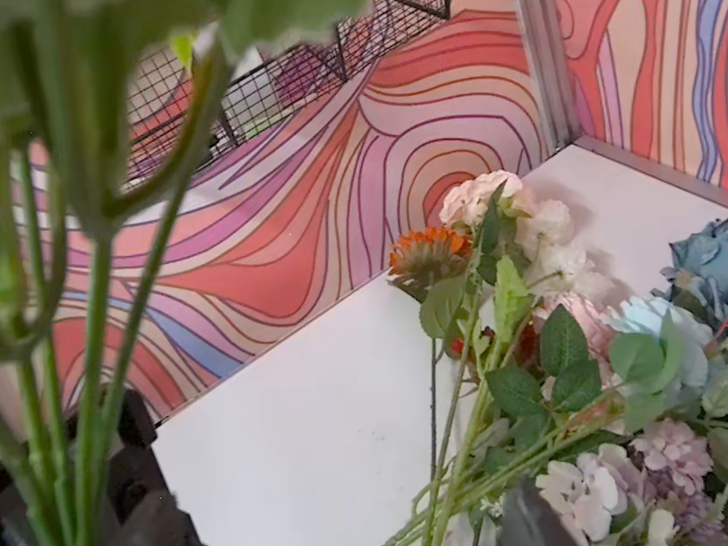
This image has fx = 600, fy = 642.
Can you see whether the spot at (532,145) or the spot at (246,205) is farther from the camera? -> spot at (532,145)
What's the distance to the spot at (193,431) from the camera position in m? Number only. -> 0.686
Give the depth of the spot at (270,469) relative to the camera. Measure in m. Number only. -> 0.610
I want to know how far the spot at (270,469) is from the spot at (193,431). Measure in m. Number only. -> 0.125
